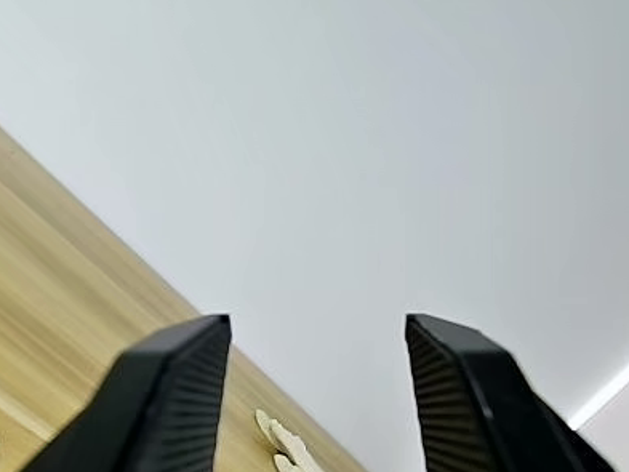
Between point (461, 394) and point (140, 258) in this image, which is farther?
point (140, 258)

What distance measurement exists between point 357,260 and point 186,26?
0.375 meters

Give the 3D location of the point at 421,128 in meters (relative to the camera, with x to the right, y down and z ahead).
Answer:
(0.144, -0.144, 0.703)

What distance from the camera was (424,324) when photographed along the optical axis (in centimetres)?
8.7

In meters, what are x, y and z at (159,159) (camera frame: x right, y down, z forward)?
(-0.198, -0.097, 0.617)

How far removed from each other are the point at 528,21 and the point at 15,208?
2.241ft

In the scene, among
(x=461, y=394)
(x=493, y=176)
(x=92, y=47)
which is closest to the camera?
(x=461, y=394)

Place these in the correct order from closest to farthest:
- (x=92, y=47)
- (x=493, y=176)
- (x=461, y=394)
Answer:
(x=461, y=394) < (x=92, y=47) < (x=493, y=176)

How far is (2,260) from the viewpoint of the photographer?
39.4 cm

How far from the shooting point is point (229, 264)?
0.670m

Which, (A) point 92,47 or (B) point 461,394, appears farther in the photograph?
(A) point 92,47

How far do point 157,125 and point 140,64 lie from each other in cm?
7.0

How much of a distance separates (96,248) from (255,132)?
0.812 feet

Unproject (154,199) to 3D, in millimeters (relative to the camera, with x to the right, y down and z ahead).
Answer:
(-209, -48, 626)

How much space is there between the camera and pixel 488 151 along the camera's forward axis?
73.8cm

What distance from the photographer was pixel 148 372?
6.6cm

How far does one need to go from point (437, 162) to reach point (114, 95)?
438mm

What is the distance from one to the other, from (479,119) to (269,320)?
16.07 inches

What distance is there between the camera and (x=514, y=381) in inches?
2.72

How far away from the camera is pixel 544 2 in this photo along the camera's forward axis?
2.348ft

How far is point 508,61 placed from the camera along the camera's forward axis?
2.356 ft

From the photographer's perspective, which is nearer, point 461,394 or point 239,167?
point 461,394

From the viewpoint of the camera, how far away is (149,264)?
0.646 m
